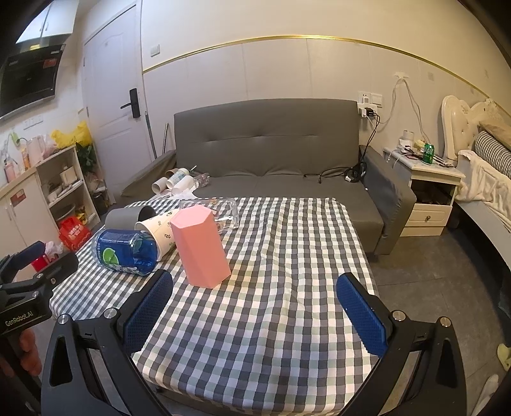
<question>How much is the width of the pink faceted cup?</question>
<answer>around 2.2 inches</answer>
